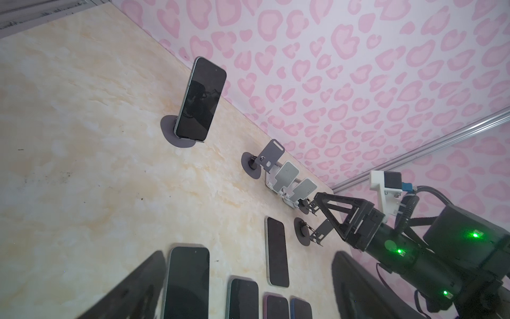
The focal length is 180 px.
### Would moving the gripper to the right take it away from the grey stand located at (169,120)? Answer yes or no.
Yes

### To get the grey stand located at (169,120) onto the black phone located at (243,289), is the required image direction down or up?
down

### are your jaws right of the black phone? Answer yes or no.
Yes

